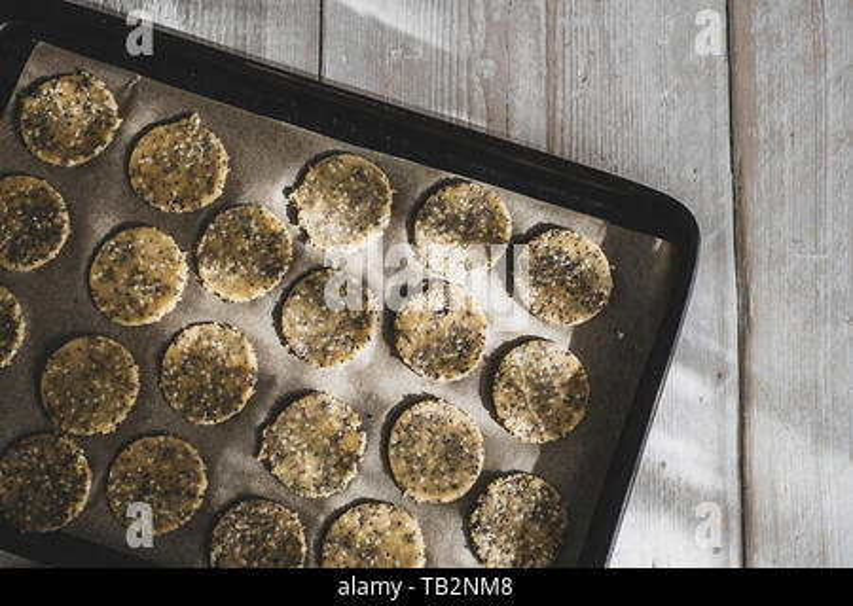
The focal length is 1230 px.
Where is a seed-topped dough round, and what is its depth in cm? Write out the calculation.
Location: (315, 445)
Endpoints: (277, 478), (355, 413)
Apparent span = √((355 - 277)² + (478 - 413)²) = 102 px
Actual span ≈ 5.0 cm
Distance from the camera = focal length × actual span / apparent span = 1230 × 5.0 / 102 = 60.3 cm
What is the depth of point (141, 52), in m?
0.614
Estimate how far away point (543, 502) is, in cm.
61.0
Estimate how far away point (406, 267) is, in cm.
62.0
